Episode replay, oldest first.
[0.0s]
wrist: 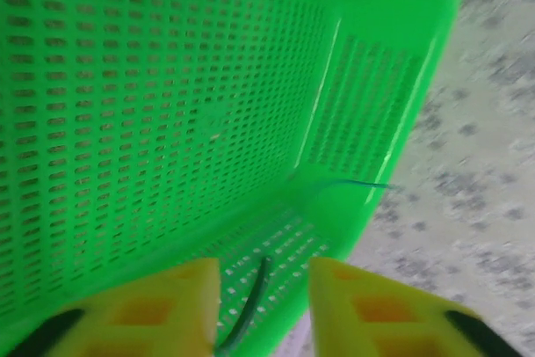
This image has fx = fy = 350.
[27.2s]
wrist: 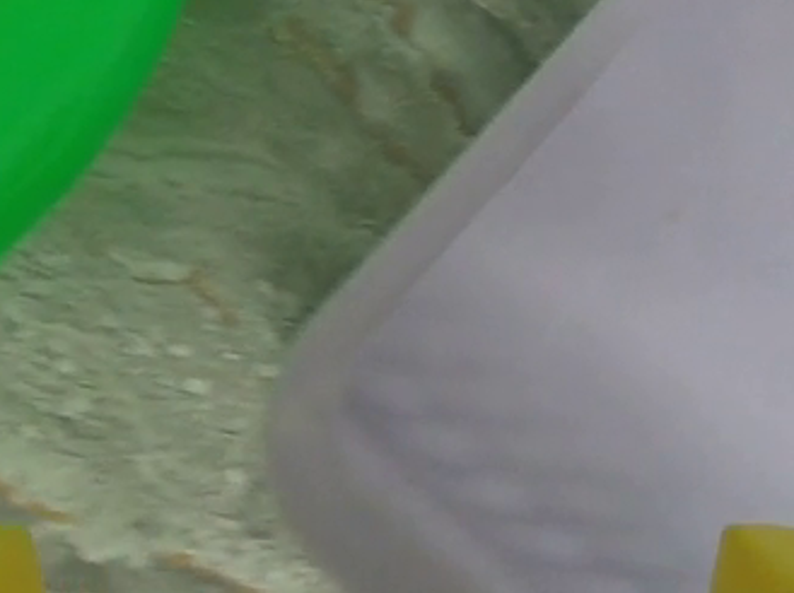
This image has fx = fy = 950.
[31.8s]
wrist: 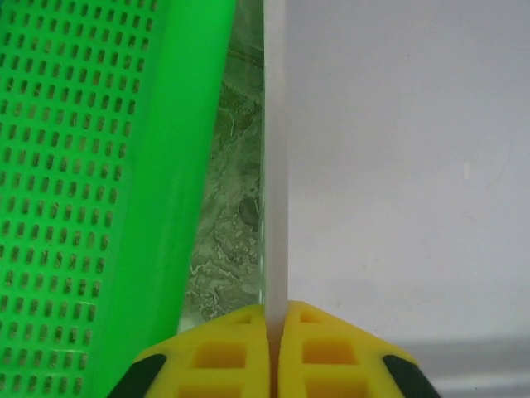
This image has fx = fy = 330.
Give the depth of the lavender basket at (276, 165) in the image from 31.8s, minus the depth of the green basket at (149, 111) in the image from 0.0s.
-10.4 cm
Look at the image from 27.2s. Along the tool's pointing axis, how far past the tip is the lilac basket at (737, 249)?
~11.6 cm
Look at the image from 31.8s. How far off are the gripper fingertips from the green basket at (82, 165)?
~13.1 cm
